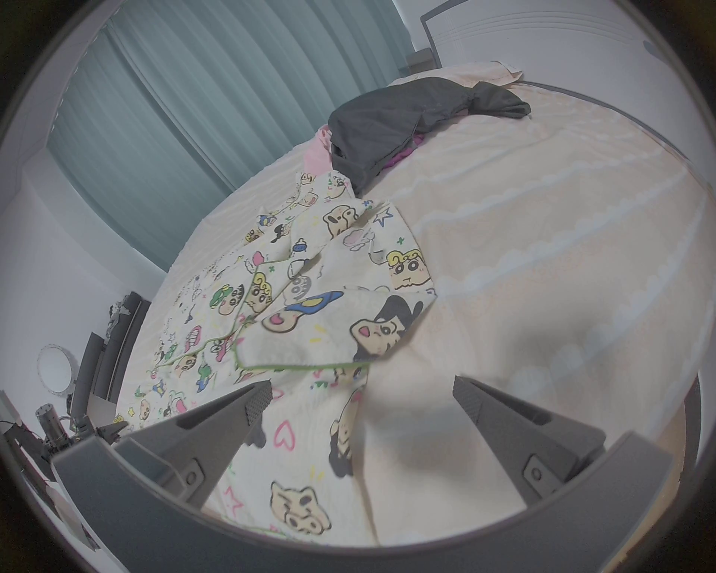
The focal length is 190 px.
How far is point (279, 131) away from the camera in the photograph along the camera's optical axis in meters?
1.102

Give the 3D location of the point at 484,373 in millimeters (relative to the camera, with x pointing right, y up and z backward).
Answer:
(72, -49, -91)

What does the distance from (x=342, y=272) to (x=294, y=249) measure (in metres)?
0.084

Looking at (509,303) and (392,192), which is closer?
(509,303)

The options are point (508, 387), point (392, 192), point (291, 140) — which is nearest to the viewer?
point (508, 387)

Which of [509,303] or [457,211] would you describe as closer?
[509,303]

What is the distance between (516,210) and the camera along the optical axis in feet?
0.447

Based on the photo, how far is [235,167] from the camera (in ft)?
3.957

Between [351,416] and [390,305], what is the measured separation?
0.073 metres

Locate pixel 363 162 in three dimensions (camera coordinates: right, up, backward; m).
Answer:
(0.009, 0.194, -0.270)

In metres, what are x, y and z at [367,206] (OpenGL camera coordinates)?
(0.011, 0.086, -0.196)

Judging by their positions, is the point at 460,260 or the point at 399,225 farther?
the point at 399,225

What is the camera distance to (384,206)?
19.8 centimetres

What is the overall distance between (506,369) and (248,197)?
2.819ft

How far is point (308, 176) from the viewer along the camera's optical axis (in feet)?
1.140

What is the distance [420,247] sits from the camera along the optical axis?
15.8 cm

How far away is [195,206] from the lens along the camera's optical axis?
130.9 cm

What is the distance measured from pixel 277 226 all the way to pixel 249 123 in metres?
1.417

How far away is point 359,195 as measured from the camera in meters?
0.264

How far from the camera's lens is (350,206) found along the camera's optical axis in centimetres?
20.2

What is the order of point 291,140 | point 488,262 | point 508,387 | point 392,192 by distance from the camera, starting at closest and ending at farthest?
point 508,387, point 488,262, point 392,192, point 291,140

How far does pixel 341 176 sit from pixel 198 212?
184.5cm

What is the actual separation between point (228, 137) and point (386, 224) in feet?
5.453
